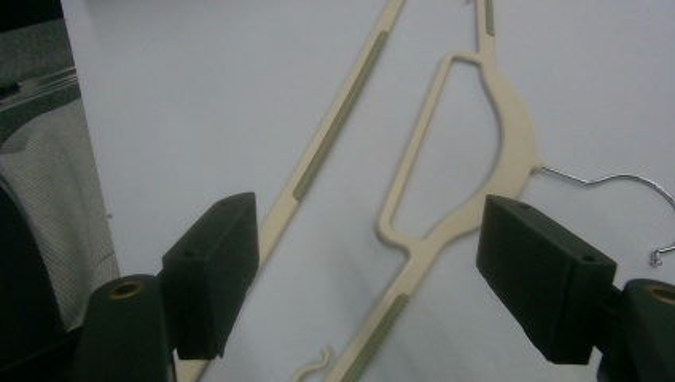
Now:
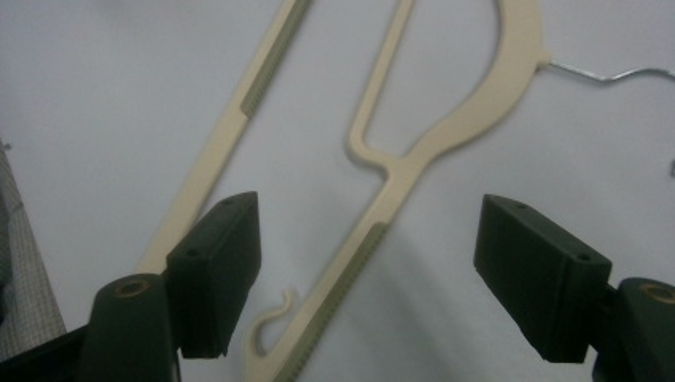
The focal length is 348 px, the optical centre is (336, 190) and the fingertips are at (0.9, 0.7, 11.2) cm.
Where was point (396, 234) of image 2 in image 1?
[417, 304]
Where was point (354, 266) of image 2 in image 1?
[381, 330]
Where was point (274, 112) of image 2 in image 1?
[319, 198]
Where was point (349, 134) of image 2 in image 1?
[379, 219]
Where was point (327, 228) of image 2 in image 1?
[359, 296]
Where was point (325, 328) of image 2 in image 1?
out of view
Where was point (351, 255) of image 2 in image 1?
[378, 320]
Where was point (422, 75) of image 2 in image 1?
[439, 173]
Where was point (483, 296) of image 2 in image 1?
[491, 363]
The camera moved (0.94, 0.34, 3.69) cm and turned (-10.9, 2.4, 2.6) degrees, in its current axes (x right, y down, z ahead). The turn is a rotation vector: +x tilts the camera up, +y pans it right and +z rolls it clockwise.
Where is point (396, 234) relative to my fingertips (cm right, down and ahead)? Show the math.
Same point in image 1: (417, 304)
Lens distortion: small
Corrected for the turn = (417, 304) rotated by (10.9, -2.4, -2.6) degrees = (402, 230)
Parallax in x = 402 − 396 = 6 px, too small to triangulate
Estimated depth ≈ 13.9 cm
Right of the camera = (x − centre x) × depth ÷ focal length = (396 − 336) × 13.9 ÷ 348 = 2.4 cm
Down from the camera = (y − centre y) × depth ÷ focal length = (234 − 190) × 13.9 ÷ 348 = 1.8 cm
Offset = (right, down, depth) − fingertips = (2.4, 1.8, 13.9) − (0.9, 0.7, 11.2) = (1.5, 1.1, 2.7) cm
Between the fingers? no
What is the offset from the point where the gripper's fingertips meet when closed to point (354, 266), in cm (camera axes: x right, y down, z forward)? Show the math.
Same point in image 1: (381, 330)
Lens distortion: small
Corrected for the turn = (381, 330) rotated by (10.9, -2.4, -2.6) degrees = (369, 256)
Parallax in x = 369 − 354 = 15 px
Pixels from centre = 369 − 336 = 33 px
Depth = (focal length × move right − pixels from centre × move ahead) ÷ parallax = (348 × 0.94 − 33 × 3.69) ÷ 15 = (327.12 − 121.77) ÷ 15 = 205.35 ÷ 15 = 13.7 cm
Right of the camera = (x − centre x) × depth ÷ focal length = (354 − 336) × 13.7 ÷ 348 = 0.7 cm
Down from the camera = (y − centre y) × depth ÷ focal length = (266 − 190) × 13.7 ÷ 348 = 3.0 cm
Offset = (right, down, depth) − fingertips = (0.7, 3.0, 13.7) − (0.9, 0.7, 11.2) = (-0.2, 2.3, 2.5) cm
Between the fingers? no
